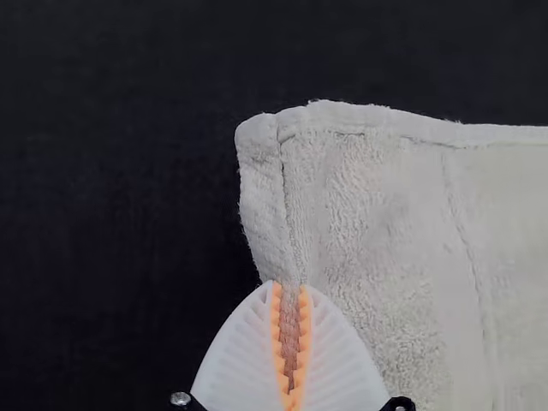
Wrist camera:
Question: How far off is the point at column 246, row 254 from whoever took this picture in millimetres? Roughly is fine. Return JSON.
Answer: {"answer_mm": 145}

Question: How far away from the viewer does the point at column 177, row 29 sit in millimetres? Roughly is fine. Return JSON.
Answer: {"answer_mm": 186}

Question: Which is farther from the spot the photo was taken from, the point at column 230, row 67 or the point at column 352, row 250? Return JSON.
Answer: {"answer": "point at column 230, row 67"}

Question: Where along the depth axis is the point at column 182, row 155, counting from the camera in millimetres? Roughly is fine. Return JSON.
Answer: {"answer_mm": 162}

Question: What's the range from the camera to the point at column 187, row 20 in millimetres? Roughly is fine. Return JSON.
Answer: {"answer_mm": 189}

